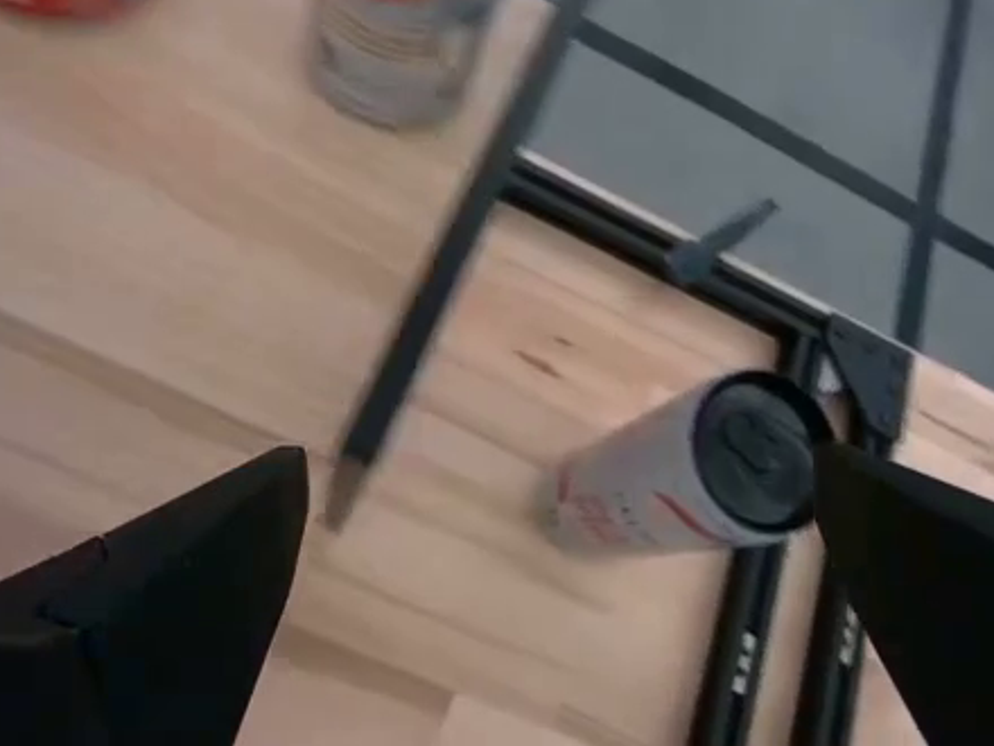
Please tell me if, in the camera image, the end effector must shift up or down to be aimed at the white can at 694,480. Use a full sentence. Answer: As shown by the wrist cam, the gripper reaches the white can at 694,480 in aim by moving down.
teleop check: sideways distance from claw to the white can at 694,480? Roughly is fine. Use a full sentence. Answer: The left/right gap between the gripper fingers and the white can at 694,480 measures 5 cm right.
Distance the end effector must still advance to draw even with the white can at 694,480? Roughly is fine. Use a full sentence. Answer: Projected onto the approach axis, the distance from the fingertips to the white can at 694,480 comes to 11 cm.
